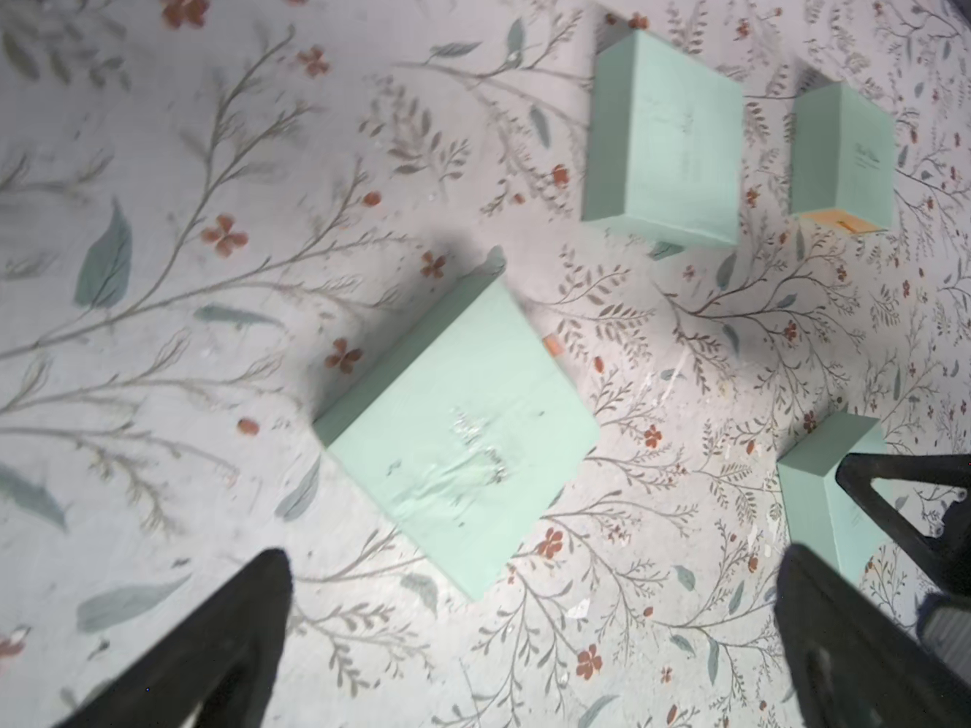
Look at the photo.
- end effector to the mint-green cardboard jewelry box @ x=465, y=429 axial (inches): 3.7
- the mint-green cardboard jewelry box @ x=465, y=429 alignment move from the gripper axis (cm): left 2.6 and down 5.0
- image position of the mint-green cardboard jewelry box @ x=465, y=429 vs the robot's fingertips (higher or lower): higher
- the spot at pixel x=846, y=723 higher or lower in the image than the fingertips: lower
